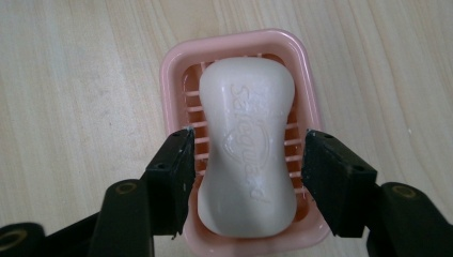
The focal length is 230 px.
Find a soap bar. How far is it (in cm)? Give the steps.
Pixel: (247, 203)
Edge pixels: (247, 57), (247, 237)
Span in the image = 237 − 57 = 180 px
Actual span ≈ 8.3 cm
Depth = focal length × actual span ÷ span in the image = 230 × 8.3 ÷ 180 = 10.6 cm
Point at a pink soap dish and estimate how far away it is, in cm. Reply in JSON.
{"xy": [270, 44], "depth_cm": 13.0}
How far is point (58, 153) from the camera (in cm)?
15.6
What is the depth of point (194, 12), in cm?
16.4
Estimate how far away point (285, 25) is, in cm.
16.3
